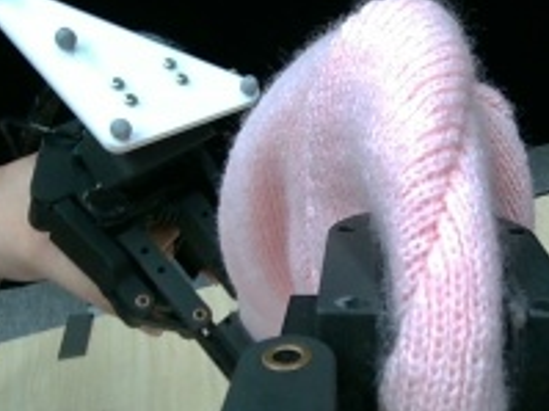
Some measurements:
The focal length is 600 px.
Input: Could you estimate how far the fabric at column 417, row 205 is from the camera (cm)?
Output: 8.2 centimetres
Input: Find which of pixel column 117, row 384 and pixel column 6, row 103 lies farther from the camera.
Output: pixel column 6, row 103
Input: For pixel column 147, row 222 and pixel column 128, row 337, which is farther from the camera?
Output: pixel column 128, row 337
